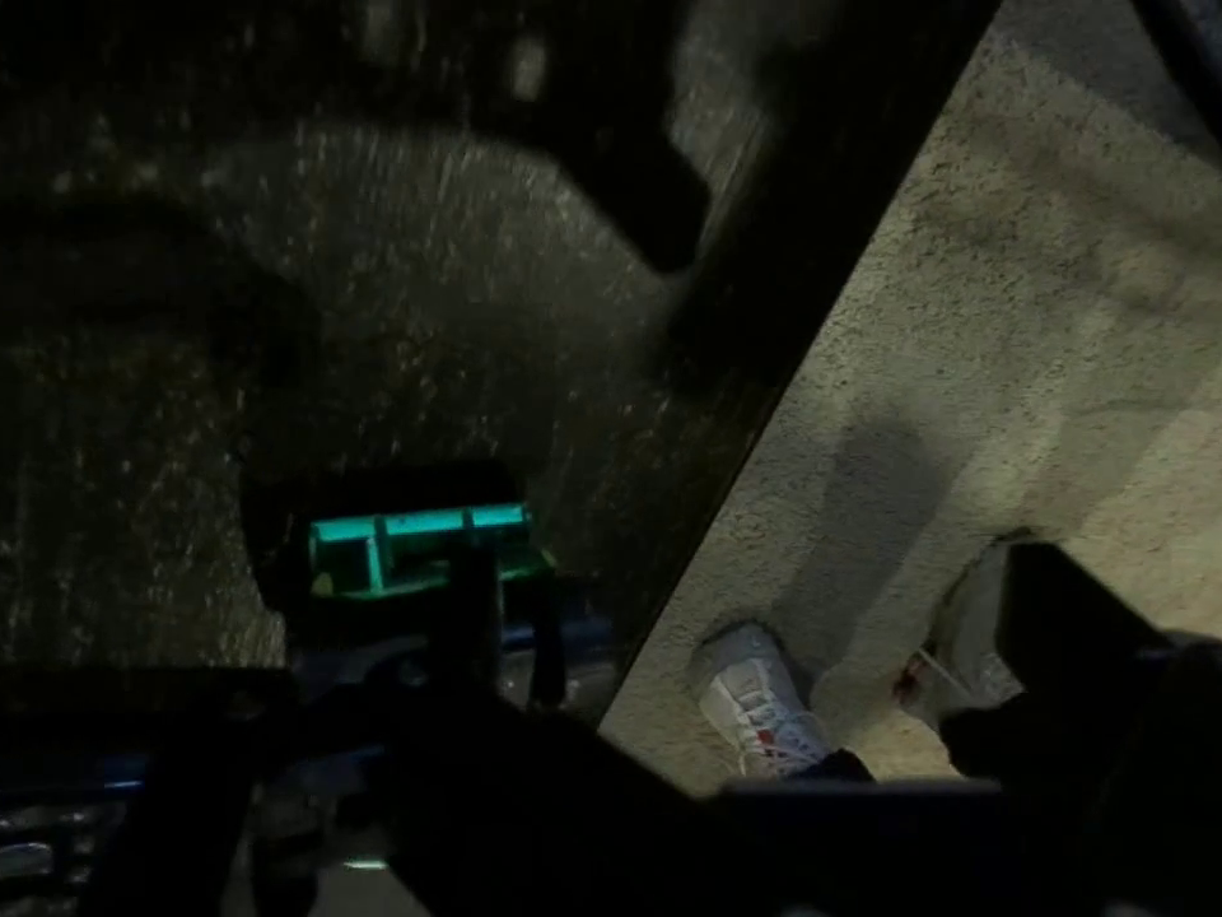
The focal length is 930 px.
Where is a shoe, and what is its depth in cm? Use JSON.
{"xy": [745, 692], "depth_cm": 94.5}
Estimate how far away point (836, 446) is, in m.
0.849
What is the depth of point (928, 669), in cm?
109.4
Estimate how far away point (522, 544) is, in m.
0.208
